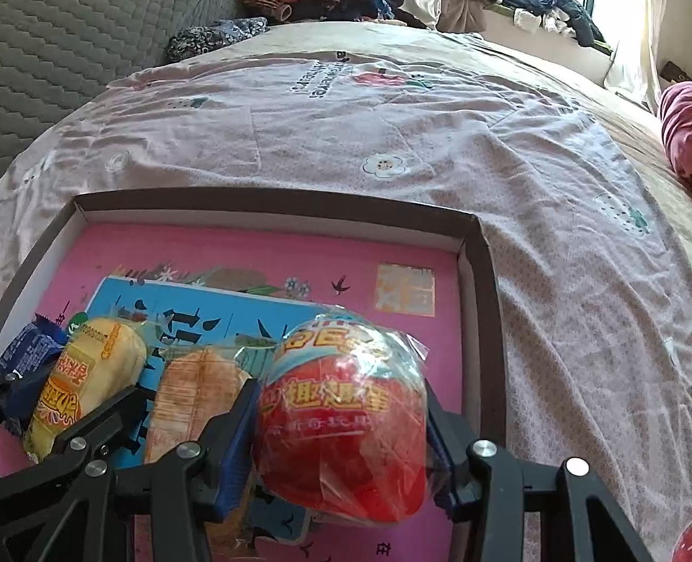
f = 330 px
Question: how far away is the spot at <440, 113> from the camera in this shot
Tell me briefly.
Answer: Approximately 291mm.

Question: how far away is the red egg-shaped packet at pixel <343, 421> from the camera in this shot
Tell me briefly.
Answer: Approximately 75mm.

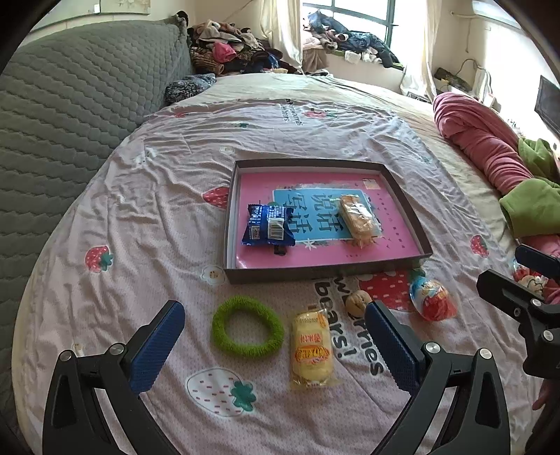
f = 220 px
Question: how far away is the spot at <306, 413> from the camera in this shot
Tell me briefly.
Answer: Approximately 169mm.

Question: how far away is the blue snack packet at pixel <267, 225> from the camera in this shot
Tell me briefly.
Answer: Approximately 294mm.

